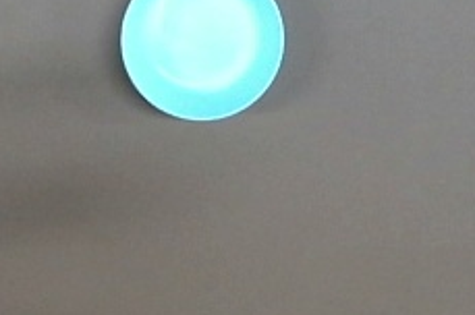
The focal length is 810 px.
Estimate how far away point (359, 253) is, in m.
0.661
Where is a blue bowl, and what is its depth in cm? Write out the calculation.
Position in the image: (204, 40)
Opposite edges: (119, 40), (285, 40)
Size in the image = 285 − 119 = 166 px
True size ≈ 12.4 cm
Distance = focal length × true size / size in the image = 810 × 12.4 / 166 = 60.5 cm
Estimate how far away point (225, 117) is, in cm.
63.9
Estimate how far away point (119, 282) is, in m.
0.668
